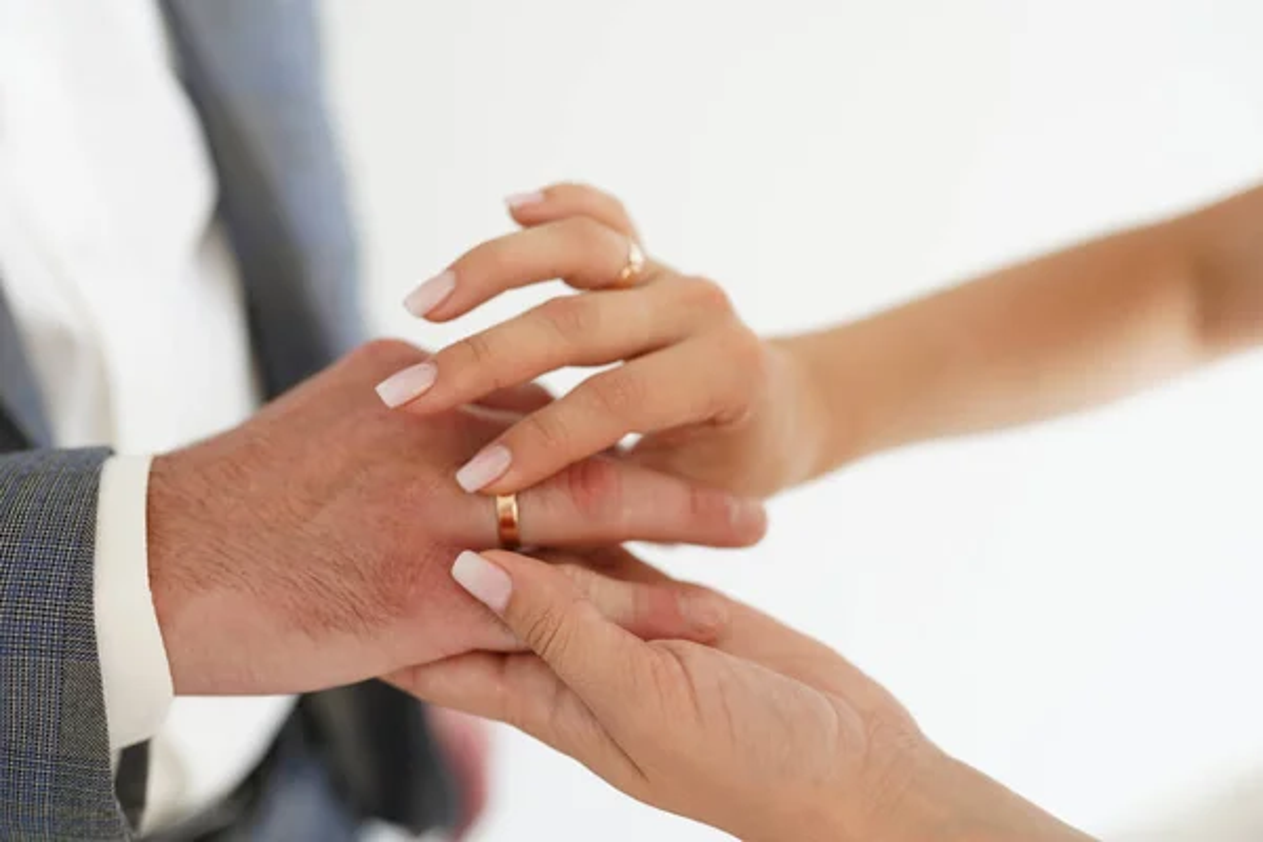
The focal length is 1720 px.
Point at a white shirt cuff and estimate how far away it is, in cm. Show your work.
Location: (127, 609)
Endpoints: (118, 457), (135, 742)
Size in pixels = √((135 − 118)² + (742 − 457)²) = 286 px
True size ≈ 8.3 cm
Distance = focal length × true size ÷ size in pixels = 1720 × 8.3 ÷ 286 = 49.9 cm
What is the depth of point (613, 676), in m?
0.473
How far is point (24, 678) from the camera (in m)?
0.475
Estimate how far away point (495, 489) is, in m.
0.542
